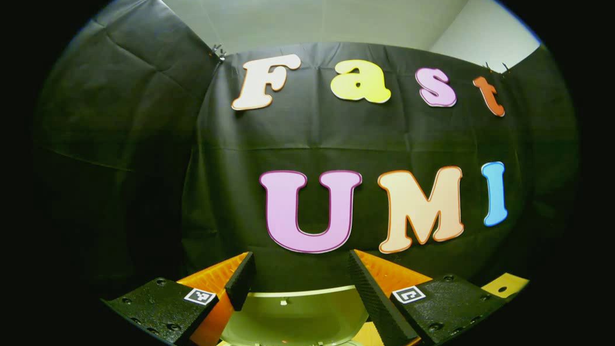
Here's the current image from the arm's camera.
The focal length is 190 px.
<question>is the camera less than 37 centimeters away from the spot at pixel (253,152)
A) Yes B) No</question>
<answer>B</answer>
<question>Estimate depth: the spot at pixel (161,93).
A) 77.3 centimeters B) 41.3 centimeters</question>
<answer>B</answer>
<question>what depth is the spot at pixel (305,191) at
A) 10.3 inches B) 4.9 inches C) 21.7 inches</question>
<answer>C</answer>
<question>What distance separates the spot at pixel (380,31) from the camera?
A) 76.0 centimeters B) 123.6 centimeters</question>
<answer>B</answer>
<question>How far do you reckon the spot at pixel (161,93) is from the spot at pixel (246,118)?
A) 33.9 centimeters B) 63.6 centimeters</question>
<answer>A</answer>
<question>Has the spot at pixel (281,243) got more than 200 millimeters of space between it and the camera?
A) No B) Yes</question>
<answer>B</answer>
